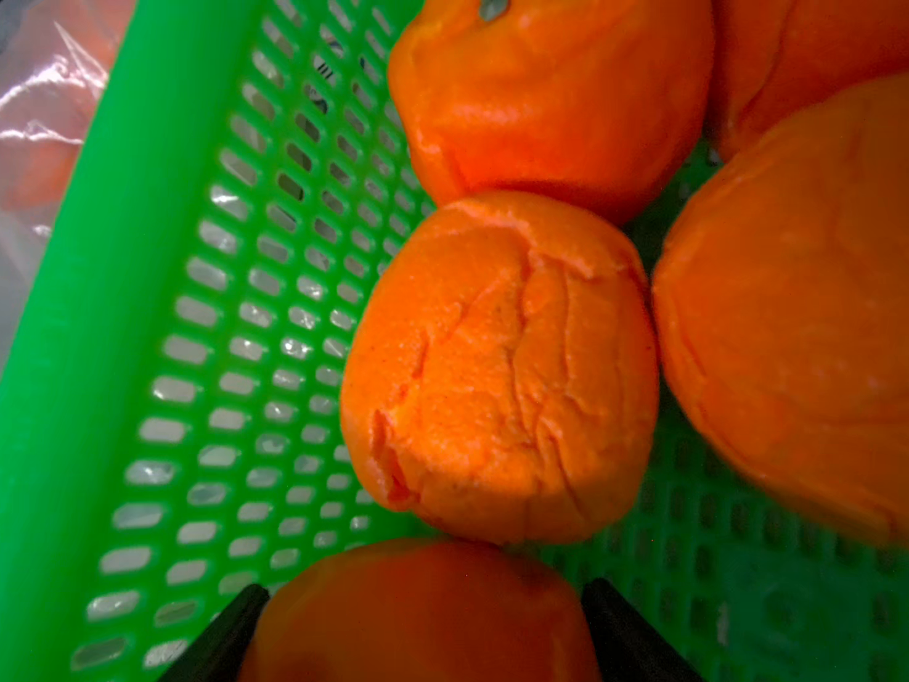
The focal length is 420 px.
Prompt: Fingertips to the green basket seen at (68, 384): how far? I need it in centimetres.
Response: ~8 cm

